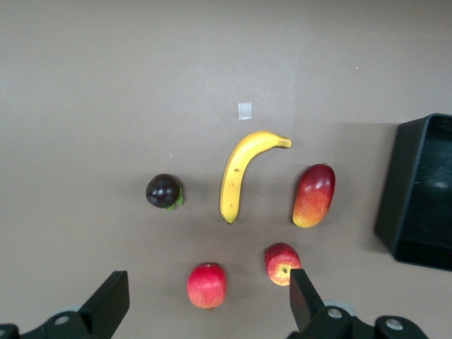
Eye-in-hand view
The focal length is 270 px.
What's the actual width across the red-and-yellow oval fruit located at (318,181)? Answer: Approximately 5.9 centimeters.
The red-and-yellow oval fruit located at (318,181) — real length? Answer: Approximately 11.4 centimeters.
